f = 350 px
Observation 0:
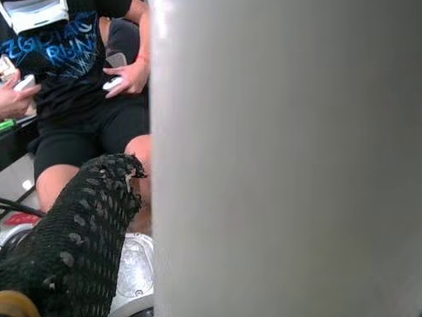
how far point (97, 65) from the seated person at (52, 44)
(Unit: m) 0.154 m
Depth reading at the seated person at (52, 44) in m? 1.094 m
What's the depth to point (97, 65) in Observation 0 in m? 1.116 m
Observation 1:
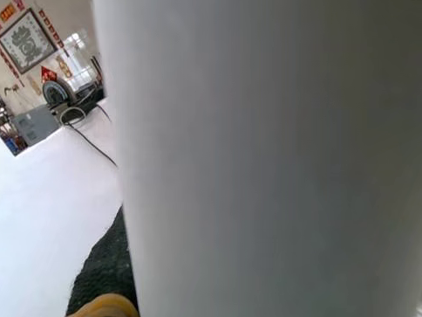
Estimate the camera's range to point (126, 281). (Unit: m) 0.063 m
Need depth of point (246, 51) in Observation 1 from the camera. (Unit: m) 0.044 m
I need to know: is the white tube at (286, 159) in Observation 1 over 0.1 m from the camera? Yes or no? no
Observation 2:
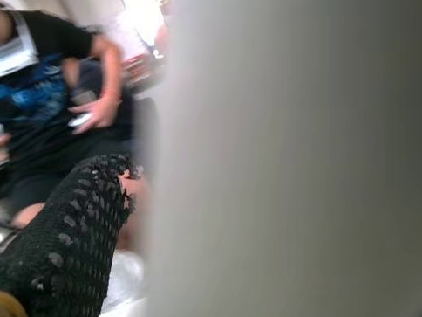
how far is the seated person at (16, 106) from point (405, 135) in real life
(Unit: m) 1.160 m
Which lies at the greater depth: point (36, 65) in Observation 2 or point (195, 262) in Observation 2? point (36, 65) in Observation 2
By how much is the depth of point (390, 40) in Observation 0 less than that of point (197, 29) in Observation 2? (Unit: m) 0.035 m
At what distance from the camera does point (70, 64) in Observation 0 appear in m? 1.114 m
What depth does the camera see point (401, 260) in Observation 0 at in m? 0.069 m
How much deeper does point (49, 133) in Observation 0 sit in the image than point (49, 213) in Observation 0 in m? 1.003 m
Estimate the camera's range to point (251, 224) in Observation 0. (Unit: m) 0.065 m
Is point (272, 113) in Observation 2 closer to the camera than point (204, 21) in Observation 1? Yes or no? no
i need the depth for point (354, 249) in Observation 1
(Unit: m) 0.053 m
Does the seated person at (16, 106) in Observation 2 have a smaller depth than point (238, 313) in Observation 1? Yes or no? no
